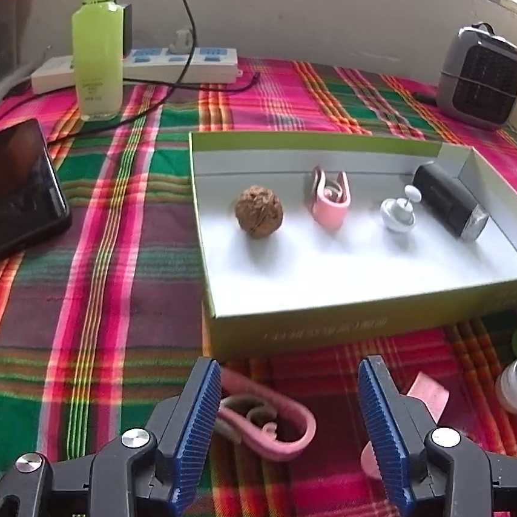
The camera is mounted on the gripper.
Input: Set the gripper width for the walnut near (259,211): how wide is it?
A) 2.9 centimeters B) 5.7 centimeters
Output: A
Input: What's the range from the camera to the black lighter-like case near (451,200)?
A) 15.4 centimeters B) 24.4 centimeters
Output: B
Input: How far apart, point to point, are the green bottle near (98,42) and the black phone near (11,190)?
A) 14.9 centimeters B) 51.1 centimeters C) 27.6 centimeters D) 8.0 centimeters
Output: A
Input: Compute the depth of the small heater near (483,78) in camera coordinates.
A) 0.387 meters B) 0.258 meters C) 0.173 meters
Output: A
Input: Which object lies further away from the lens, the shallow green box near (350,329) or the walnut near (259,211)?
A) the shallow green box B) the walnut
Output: B
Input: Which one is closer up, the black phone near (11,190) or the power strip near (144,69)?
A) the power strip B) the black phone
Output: B
